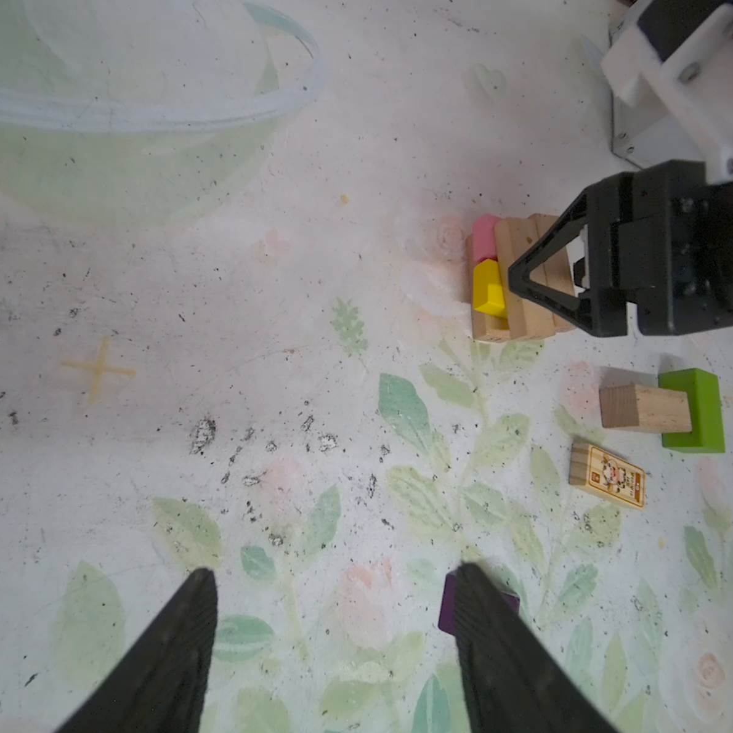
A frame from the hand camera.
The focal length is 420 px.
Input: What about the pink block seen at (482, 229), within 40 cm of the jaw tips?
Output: Yes
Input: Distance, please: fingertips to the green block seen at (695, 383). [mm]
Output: Approximately 379 mm
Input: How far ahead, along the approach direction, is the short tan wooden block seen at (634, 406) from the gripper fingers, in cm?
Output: Approximately 19.4 cm
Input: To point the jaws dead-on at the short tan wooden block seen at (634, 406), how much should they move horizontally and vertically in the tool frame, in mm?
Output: 221 mm right, 81 mm down
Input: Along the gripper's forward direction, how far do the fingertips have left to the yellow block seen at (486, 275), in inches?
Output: Approximately 8.2 in
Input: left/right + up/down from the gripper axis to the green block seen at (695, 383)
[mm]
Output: 293 mm right, 82 mm down
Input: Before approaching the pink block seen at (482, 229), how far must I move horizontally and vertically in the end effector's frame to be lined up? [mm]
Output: 103 mm right, 32 mm up
